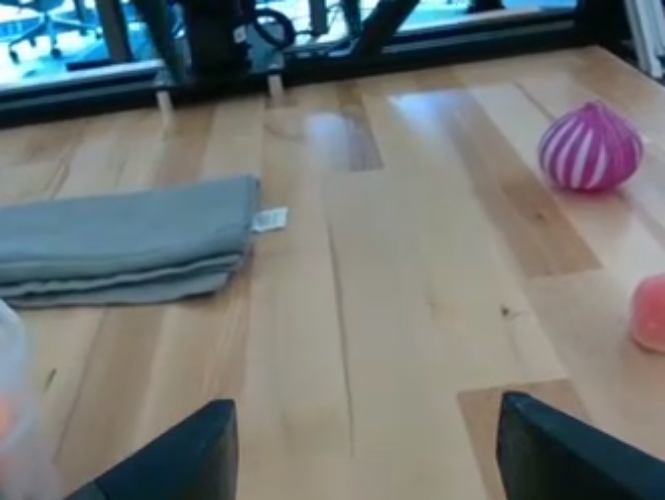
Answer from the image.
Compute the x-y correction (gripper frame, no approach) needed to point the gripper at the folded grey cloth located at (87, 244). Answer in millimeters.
Left: 139 millimeters; down: 40 millimeters.
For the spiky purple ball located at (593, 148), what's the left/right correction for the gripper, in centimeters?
Right: 15.1 centimeters.
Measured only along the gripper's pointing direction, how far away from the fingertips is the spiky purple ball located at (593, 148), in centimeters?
27.6 centimeters.
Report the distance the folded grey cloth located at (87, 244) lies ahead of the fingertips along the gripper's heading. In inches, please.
11.1 inches.
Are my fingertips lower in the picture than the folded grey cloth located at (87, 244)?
Yes.
